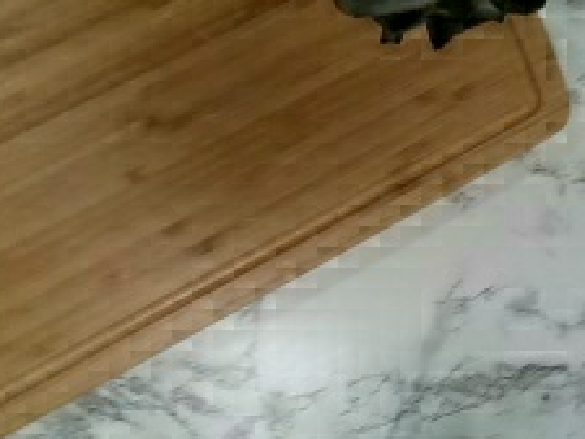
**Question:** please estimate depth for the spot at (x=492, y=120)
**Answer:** The spot at (x=492, y=120) sits about 0.434 metres away.

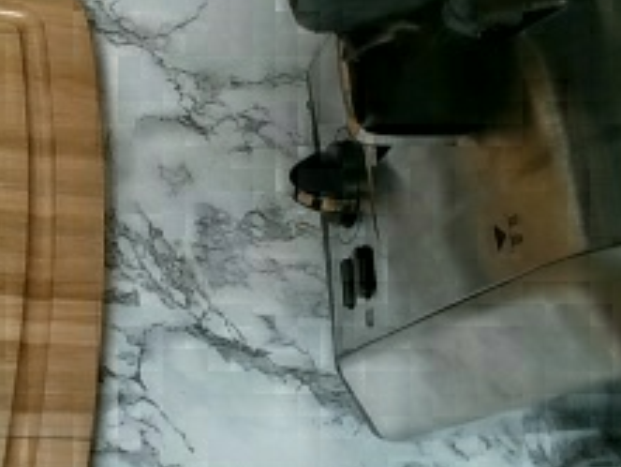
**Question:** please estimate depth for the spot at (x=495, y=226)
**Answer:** The spot at (x=495, y=226) sits about 0.192 metres away.

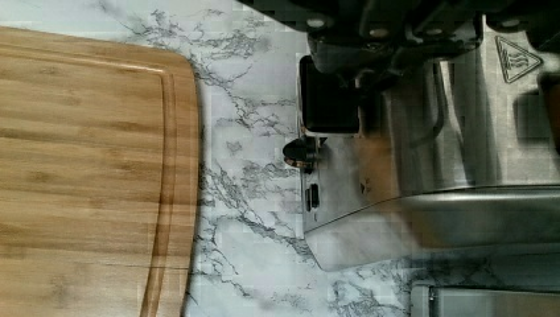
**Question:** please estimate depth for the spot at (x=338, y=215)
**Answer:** The spot at (x=338, y=215) sits about 0.226 metres away.

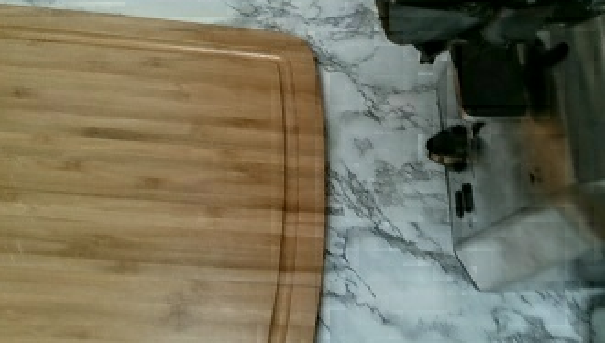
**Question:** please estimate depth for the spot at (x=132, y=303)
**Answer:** The spot at (x=132, y=303) sits about 0.333 metres away.

